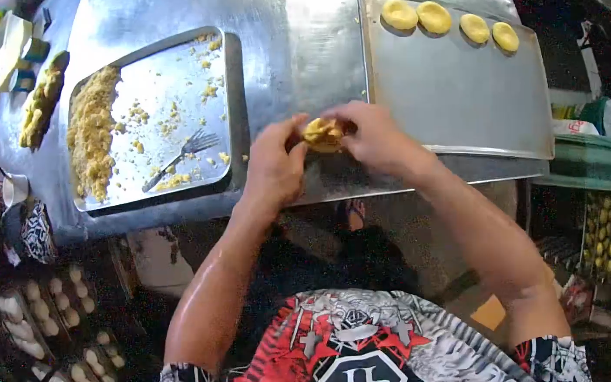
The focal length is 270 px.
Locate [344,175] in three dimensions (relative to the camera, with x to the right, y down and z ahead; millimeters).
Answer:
(63, -25, 433)

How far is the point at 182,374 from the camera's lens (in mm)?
236

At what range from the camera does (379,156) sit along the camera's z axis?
0.321m

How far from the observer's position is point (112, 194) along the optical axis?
44.6 cm

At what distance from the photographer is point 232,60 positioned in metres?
0.415

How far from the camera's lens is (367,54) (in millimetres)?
423

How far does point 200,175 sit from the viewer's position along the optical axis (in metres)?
0.442

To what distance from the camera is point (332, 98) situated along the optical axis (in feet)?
1.411

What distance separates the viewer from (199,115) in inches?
17.10

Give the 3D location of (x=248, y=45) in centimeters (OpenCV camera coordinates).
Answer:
(-10.8, -26.3, 42.4)

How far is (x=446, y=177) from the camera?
0.303 metres

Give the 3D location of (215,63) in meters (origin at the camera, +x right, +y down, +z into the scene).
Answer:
(-0.166, -0.232, 0.427)
